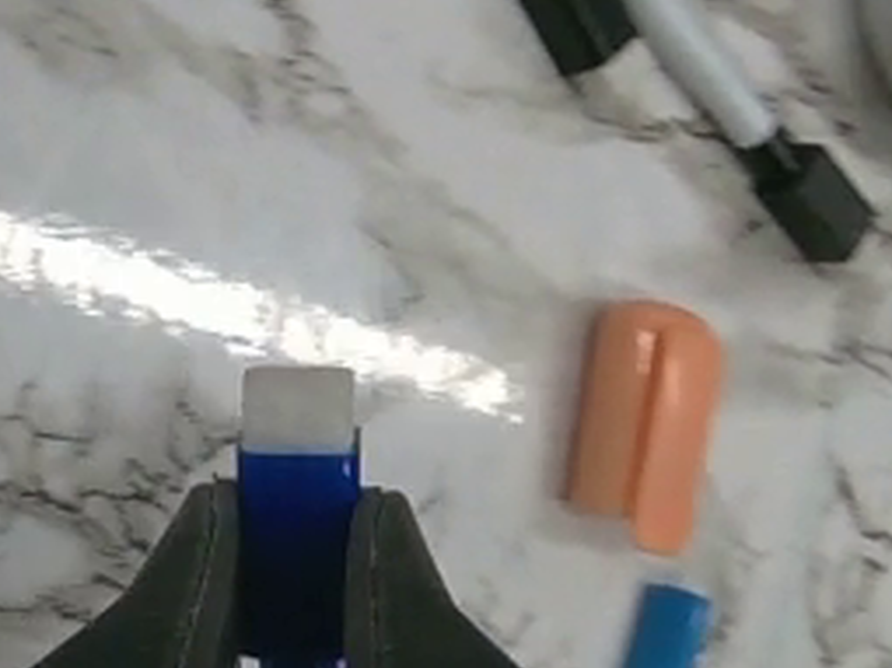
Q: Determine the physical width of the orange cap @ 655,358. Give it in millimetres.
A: Roughly 23 millimetres
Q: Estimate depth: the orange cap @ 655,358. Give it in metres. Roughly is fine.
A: Roughly 0.25 metres
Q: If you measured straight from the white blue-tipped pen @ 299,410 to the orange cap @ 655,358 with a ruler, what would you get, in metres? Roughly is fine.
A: Roughly 0.12 metres
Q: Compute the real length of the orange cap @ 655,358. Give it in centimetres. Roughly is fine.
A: Roughly 4 centimetres
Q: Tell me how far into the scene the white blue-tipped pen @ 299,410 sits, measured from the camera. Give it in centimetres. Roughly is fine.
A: Roughly 14 centimetres
